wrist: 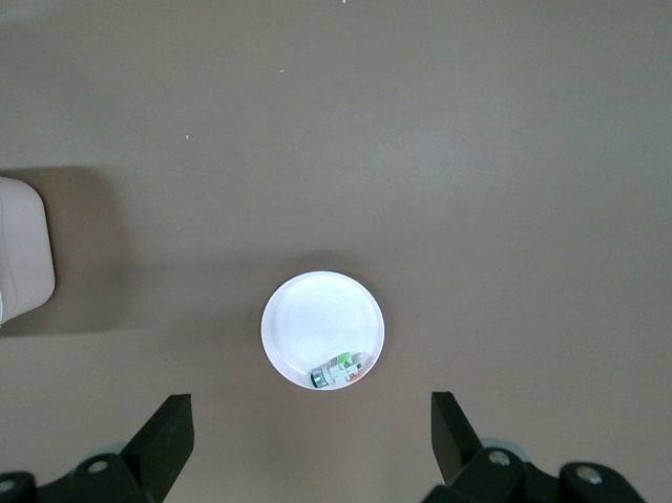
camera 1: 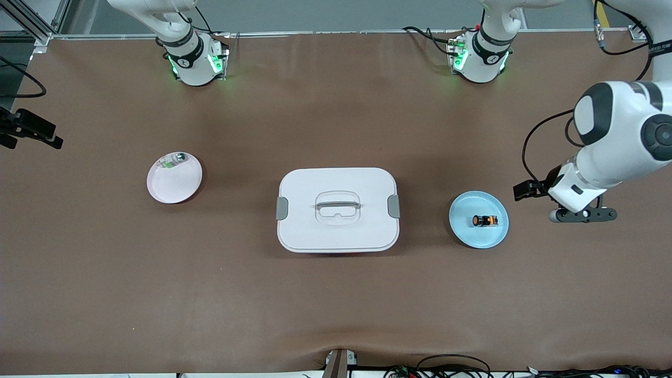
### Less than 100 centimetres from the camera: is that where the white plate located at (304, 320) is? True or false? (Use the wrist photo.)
True.

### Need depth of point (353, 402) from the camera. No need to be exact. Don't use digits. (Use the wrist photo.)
Sixty-four centimetres.

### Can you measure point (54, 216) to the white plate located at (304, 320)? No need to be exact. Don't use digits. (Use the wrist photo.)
Forty-one centimetres.

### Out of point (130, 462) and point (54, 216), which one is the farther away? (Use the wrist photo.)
Point (54, 216).

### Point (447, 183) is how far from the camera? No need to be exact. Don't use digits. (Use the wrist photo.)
Fifty-nine centimetres.

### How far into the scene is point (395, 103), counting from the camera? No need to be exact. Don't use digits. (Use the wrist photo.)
Fifty-eight centimetres.

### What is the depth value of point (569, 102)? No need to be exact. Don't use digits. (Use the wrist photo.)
Fifty-seven centimetres.

